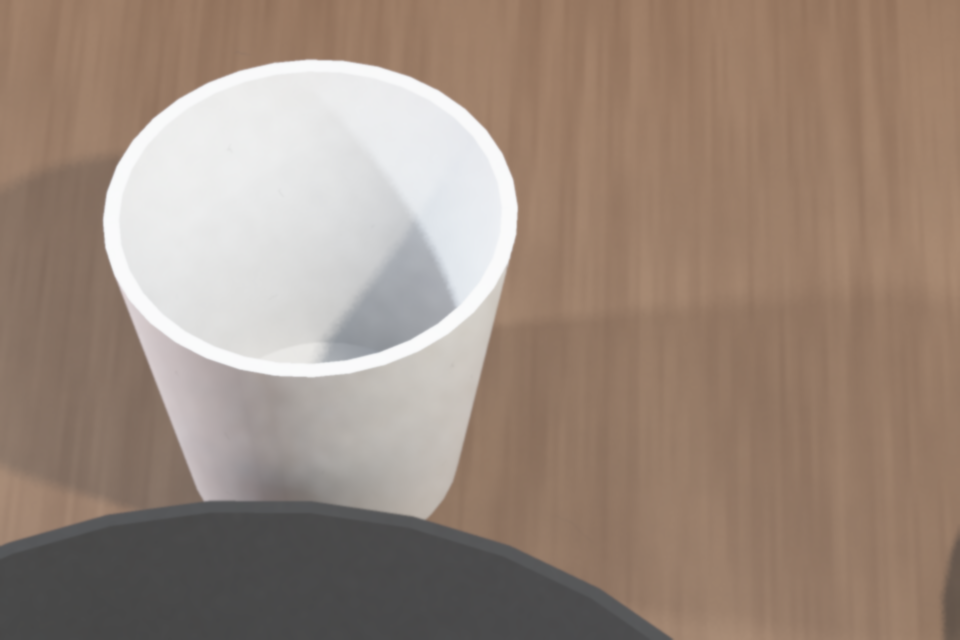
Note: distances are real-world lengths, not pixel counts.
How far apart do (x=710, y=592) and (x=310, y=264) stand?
11.3cm

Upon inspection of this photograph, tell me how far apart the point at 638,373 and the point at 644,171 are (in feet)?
0.194

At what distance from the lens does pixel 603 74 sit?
38.60 inches

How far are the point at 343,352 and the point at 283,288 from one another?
22 mm

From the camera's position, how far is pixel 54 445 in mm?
913

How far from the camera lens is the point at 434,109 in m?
0.869

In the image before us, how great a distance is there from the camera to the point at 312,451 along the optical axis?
33.51 inches

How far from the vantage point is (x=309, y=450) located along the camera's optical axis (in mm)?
851

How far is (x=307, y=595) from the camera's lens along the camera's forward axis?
852mm

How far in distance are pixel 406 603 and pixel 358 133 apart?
104mm

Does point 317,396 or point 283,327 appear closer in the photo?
point 317,396

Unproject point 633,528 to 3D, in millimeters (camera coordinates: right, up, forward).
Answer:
(33, -45, 898)

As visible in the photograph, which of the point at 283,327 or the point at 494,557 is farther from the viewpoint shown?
the point at 283,327

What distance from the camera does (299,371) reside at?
0.824m

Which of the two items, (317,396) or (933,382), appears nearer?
(317,396)

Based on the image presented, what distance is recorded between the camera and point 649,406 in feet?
3.014

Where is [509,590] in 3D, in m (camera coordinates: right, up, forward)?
(0.006, -0.055, 0.840)

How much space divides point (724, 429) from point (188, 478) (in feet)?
0.386

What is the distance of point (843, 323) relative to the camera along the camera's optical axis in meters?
0.933

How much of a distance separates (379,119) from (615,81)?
11.3cm

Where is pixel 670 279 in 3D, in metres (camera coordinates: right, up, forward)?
(0.043, 0.009, 0.941)
